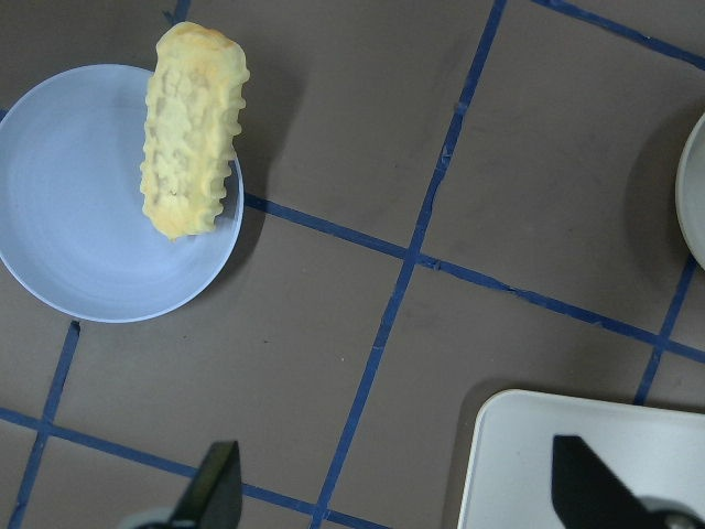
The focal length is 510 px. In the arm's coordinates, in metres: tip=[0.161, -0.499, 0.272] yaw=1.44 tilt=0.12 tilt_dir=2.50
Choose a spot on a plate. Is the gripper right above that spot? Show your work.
Plate: pixel (77, 219)
Where the gripper would land: (352, 329)
Error right in the image ≈ -0.224 m
Error up in the image ≈ 0.099 m
Image right, in the arm's axes = (cos(yaw), sin(yaw)) = (cos(1.44), sin(1.44)) = (0.130, 0.991)
Image up, in the arm's axes = (-sin(yaw), cos(yaw)) = (-0.991, 0.130)
Move = error right × image right + error up × image up = -0.224 × (0.130, 0.991) + 0.099 × (-0.991, 0.130) = (-0.127, -0.209) m
Goal = tip + move = (0.161, -0.499) + (-0.127, -0.209) = (0.034, -0.708) m
Length of the move = √((-0.127)² + (-0.209)²) = 0.245 m
Lined up (within 0.02 m)? 0.245 ≥ 0.02, so no
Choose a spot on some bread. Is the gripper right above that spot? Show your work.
Bread: pixel (193, 132)
Where the gripper would land: (352, 329)
Error right in the image ≈ -0.111 m
Error up in the image ≈ 0.151 m
Image right, in the arm's axes = (cos(yaw), sin(yaw)) = (cos(1.44), sin(1.44)) = (0.130, 0.991)
Image up, in the arm's axes = (-sin(yaw), cos(yaw)) = (-0.991, 0.130)
Move = error right × image right + error up × image up = -0.111 × (0.130, 0.991) + 0.151 × (-0.991, 0.130) = (-0.164, -0.090) m
Goal = tip + move = (0.161, -0.499) + (-0.164, -0.090) = (-0.003, -0.589) m
Length of the move = √((-0.164)² + (-0.090)²) = 0.187 m
Lined up (within 0.02 m)? 0.187 ≥ 0.02, so no
